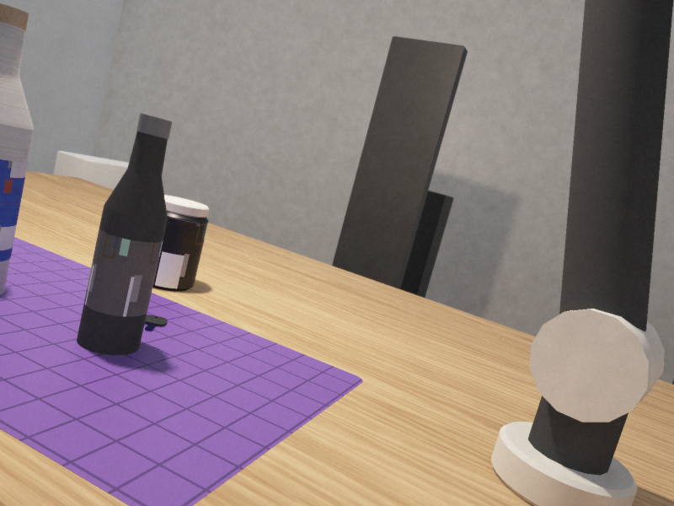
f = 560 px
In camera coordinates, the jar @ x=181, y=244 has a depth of 79.0 cm.
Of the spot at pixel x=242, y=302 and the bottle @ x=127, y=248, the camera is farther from the spot at pixel x=242, y=302.
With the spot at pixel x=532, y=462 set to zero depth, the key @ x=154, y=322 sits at 18.0 cm.
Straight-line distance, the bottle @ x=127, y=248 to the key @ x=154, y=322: 15.3 cm.
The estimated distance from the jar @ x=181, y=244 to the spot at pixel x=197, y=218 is 4.4 cm.
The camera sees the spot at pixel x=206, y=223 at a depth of 81.9 cm.
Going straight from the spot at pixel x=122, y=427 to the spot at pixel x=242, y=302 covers 43.2 cm.
